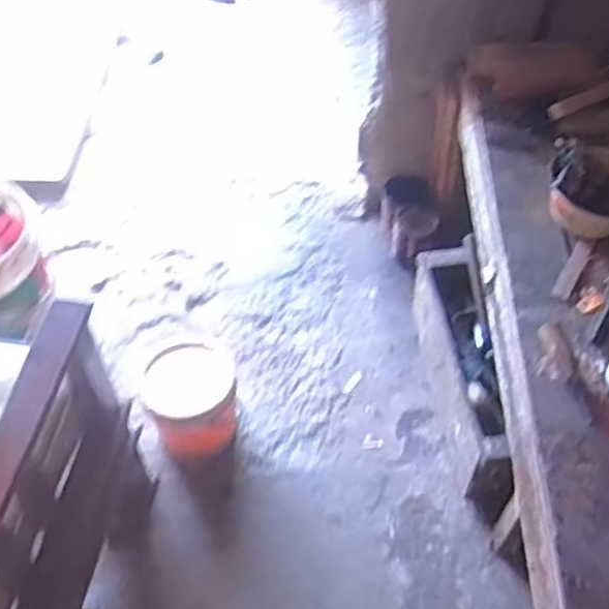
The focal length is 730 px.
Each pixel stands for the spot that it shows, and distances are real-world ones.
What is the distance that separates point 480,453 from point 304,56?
167.2 centimetres

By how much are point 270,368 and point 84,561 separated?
63.4cm

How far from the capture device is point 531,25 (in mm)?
1530

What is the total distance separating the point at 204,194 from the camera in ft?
6.777

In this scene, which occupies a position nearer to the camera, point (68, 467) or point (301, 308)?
point (68, 467)

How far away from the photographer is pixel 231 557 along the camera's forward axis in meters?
1.469

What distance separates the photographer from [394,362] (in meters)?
1.722

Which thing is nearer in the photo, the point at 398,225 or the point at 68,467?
the point at 68,467

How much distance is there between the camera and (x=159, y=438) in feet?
5.069

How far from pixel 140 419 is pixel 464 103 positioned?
0.975 metres

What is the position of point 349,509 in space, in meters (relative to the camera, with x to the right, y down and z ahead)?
(0.094, 0.420, 1.493)

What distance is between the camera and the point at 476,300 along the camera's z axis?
5.118ft

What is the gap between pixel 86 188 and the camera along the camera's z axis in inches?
80.59

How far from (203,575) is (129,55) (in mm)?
1768

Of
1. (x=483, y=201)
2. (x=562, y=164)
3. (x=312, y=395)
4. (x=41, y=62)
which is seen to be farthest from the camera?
(x=41, y=62)

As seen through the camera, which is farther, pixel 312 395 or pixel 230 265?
pixel 230 265

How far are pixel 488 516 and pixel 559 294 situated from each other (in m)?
0.490

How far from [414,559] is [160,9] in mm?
2119

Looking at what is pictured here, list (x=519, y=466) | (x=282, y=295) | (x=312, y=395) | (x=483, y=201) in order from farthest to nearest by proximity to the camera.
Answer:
(x=282, y=295)
(x=312, y=395)
(x=483, y=201)
(x=519, y=466)

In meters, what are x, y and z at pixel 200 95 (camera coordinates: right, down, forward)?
(-0.333, -0.667, 2.365)

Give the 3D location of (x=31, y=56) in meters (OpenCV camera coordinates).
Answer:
(-0.959, -0.872, 2.613)

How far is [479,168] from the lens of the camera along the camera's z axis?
1.464m

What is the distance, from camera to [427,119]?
1.733 metres
